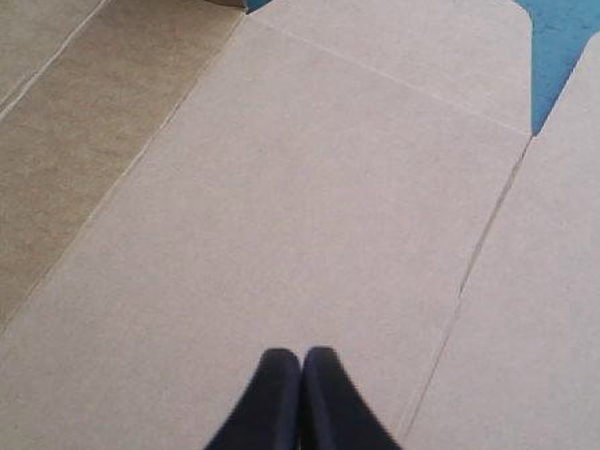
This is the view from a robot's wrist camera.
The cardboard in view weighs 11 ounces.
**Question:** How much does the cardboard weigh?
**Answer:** 11 ounces

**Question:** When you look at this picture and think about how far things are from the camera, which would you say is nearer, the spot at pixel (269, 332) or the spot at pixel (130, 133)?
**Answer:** The spot at pixel (269, 332).

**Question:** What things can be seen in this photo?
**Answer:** Flat brown cardboard panels with creases, a blue surface beneath them, and dark gripper fingers.

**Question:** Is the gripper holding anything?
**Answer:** No, its fingers are closed together with nothing visible between them.

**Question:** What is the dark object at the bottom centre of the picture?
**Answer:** The gripper's two fingertips

